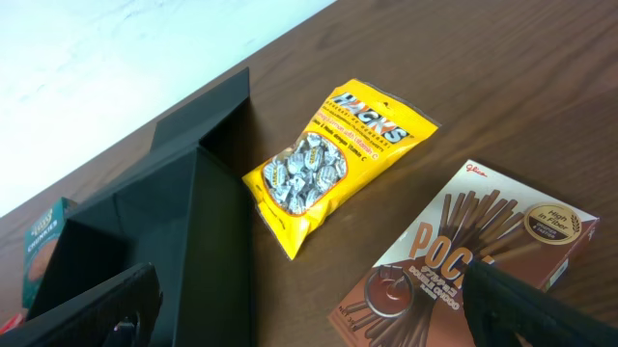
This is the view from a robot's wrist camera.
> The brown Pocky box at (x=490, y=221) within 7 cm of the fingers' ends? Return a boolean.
false
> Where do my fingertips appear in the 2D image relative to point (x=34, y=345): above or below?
above
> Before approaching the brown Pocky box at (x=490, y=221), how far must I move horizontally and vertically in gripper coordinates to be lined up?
11.1 cm right; 3.5 cm down
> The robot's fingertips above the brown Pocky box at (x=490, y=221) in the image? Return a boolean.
false
